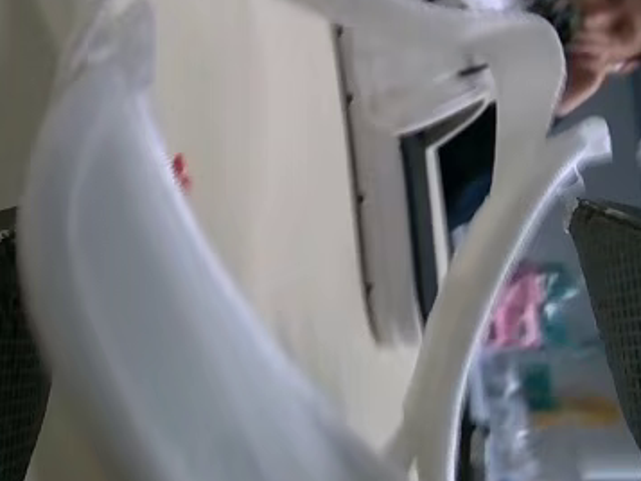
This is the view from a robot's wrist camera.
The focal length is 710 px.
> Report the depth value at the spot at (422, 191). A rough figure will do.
About 0.39 metres
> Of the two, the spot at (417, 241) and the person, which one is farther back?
The person
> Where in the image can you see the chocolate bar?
Not found
